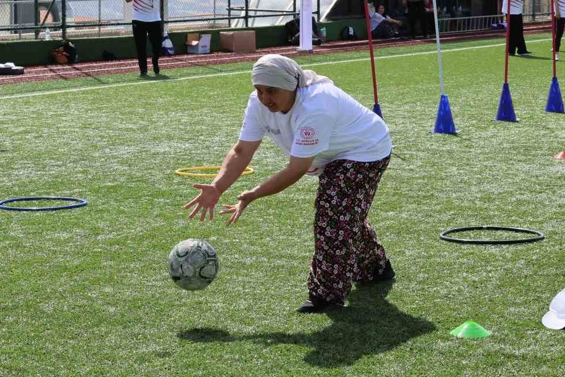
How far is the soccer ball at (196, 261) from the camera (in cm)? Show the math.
Edge pixels: (193, 238), (193, 291)
Physical size across the line of sight ≈ 27.4 cm
Size in pixels = 291 - 238 = 53 px
Focal length ≈ 1190 px
Depth = focal length × physical size / size in pixels = 1190 × 27.4 / 53 = 615.2 cm
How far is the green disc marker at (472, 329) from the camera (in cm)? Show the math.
Edge pixels: (449, 332), (490, 332)
Physical size across the line of sight ≈ 19.4 cm
Size in pixels = 490 - 449 = 41 px
Depth = focal length × physical size / size in pixels = 1190 × 19.4 / 41 = 563.1 cm
